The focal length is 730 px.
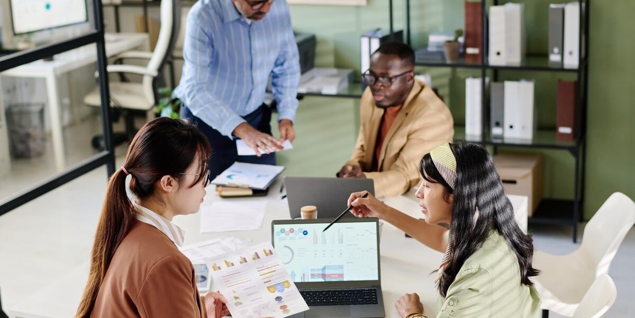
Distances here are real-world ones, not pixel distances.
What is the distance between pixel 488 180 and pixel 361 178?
70 cm

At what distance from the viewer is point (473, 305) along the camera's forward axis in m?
1.75

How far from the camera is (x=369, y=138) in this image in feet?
10.4

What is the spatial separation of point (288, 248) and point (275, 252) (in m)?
0.08

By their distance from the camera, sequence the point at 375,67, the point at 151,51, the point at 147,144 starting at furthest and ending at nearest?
the point at 151,51 > the point at 375,67 > the point at 147,144

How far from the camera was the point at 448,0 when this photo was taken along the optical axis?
418 centimetres

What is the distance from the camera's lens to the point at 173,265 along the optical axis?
1.51 m

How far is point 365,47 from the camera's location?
4.08 m

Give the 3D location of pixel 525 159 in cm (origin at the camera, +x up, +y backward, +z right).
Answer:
(0, -411, 117)

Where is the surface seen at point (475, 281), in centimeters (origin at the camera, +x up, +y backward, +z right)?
(-29, -175, 38)

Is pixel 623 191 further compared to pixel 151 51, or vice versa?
pixel 151 51

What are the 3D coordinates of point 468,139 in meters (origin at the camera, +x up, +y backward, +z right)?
(0.11, -4.03, 0.83)

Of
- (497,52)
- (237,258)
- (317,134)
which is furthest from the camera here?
(317,134)

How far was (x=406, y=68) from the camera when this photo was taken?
2.99 meters

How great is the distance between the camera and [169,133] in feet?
5.20

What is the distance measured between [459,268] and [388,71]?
52.7 inches

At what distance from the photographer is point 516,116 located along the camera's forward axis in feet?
12.9

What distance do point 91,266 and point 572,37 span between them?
2.93m

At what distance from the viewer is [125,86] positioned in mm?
5250

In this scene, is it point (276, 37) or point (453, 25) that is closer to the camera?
point (276, 37)

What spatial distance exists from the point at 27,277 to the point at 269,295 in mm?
2377

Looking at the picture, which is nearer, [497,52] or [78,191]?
[497,52]

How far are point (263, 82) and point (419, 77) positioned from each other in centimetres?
109
